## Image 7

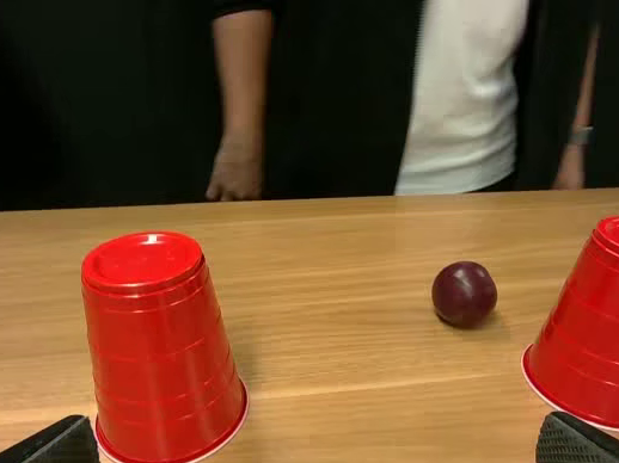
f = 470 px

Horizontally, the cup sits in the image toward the left.
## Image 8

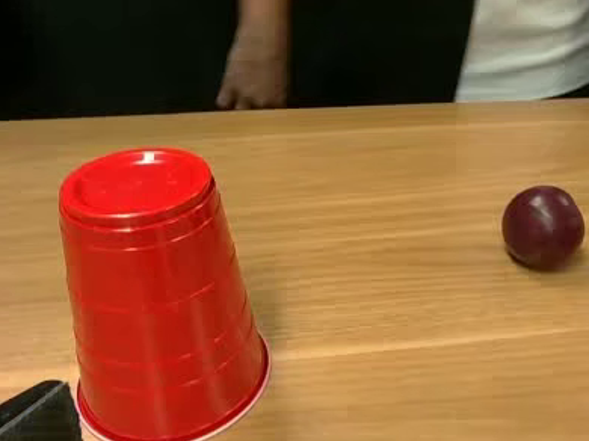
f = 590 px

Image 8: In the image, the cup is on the left.
